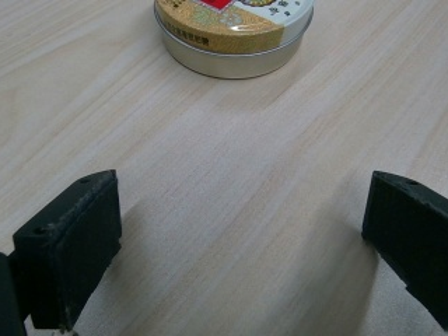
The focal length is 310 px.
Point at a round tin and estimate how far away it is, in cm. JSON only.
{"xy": [233, 38], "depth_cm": 11.5}
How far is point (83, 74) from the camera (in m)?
0.136
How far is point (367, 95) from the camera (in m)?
0.131
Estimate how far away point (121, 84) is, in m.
0.133
